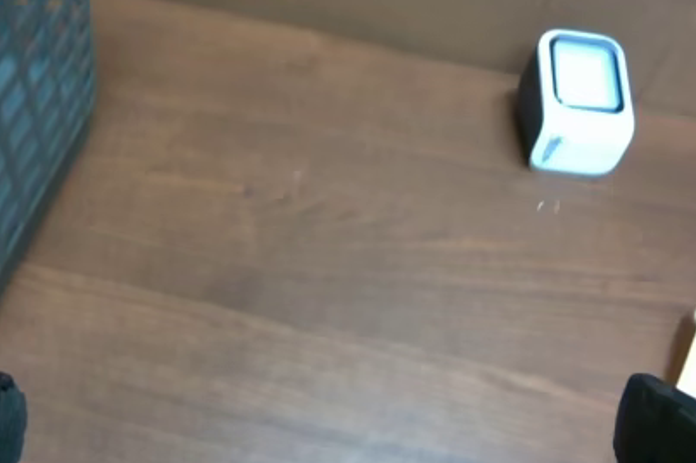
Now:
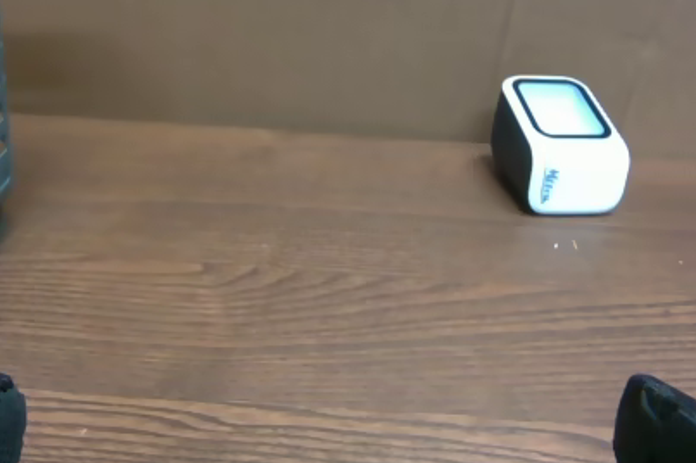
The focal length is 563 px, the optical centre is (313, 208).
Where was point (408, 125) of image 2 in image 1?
[448, 47]
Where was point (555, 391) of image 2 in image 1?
[489, 339]
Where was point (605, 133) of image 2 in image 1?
[618, 108]
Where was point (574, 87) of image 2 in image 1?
[608, 51]
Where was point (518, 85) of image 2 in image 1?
[555, 43]
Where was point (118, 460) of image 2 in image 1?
[177, 346]
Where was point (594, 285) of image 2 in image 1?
[557, 250]
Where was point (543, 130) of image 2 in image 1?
[560, 98]
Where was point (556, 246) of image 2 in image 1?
[541, 206]
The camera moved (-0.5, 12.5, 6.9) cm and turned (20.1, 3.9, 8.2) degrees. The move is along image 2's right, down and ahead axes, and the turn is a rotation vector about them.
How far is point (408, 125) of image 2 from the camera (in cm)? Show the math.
Match in image 1: (448, 47)
Lens distortion: small
With the camera's turn undone = (448, 47) rotated by (-20.1, -3.9, -8.2) degrees = (394, 235)
Parallax in y = 235 - 125 = 110 px
Pixels from centre = 235 - 208 = 27 px
Depth = (focal length * move down - pixels from centre * move ahead) / parallax = (563 * 12.5 - 27 * 6.9) / 110 = (7037.5 - 186.3) / 110 = 6851.2 / 110 = 62.3 cm
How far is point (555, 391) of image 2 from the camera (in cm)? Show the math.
Match in image 1: (489, 339)
Lens distortion: small
With the camera's turn undone = (489, 339) rotated by (-20.1, -3.9, -8.2) degrees = (505, 540)
Parallax in y = 540 - 391 = 149 px
Pixels from centre = 540 - 208 = 332 px
Depth = (focal length * move down - pixels from centre * move ahead) / parallax = (563 * 12.5 - 332 * 6.9) / 149 = (7037.5 - 2290.8) / 149 = 4746.7 / 149 = 31.9 cm
